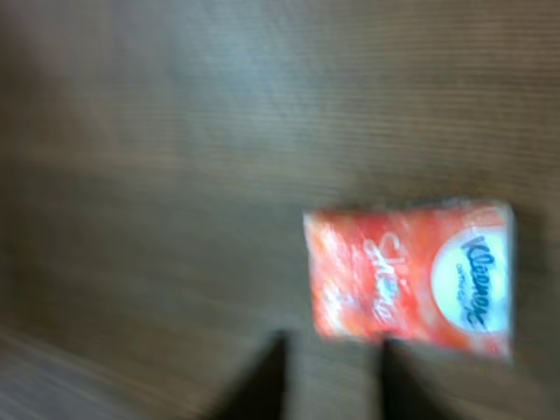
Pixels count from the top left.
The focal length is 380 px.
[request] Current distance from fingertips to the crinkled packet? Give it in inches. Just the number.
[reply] 2.0
